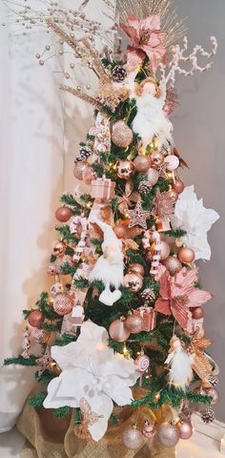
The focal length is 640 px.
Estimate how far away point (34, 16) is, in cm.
183.5
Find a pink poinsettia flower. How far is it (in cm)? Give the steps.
Position in the image: (180, 295)
Edge pixels: (175, 319), (186, 269)
Span in pixels = √((186 − 175)² + (319 − 269)²) = 51 px
Actual span ≈ 12.8 cm
Distance from the camera = focal length × actual span / span in pixels = 640 × 12.8 / 51 = 160.6 cm
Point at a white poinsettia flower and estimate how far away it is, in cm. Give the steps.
Position in the image: (92, 377)
Edge pixels: (83, 323), (101, 437)
Span in pixels = √((101 − 83)² + (437 − 323)²) = 115 px
Actual span ≈ 28.7 cm
Distance from the camera = focal length × actual span / span in pixels = 640 × 28.7 / 115 = 159.7 cm
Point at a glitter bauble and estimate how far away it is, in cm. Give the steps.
Position in the image: (121, 135)
Edge pixels: (118, 121), (125, 147)
Span in pixels = √((125 − 118)² + (147 − 121)²) = 27 px
Actual span ≈ 6.7 cm
Distance from the camera = focal length × actual span / span in pixels = 640 × 6.7 / 27 = 158.8 cm
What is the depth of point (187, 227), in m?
1.690
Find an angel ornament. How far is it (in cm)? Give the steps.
Position in the image: (109, 265)
Edge pixels: (108, 224), (110, 304)
Span in pixels = √((110 − 108)² + (304 − 224)²) = 80 px
Actual span ≈ 19.6 cm
Distance from the camera = focal length × actual span / span in pixels = 640 × 19.6 / 80 = 156.8 cm
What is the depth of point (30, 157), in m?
1.865
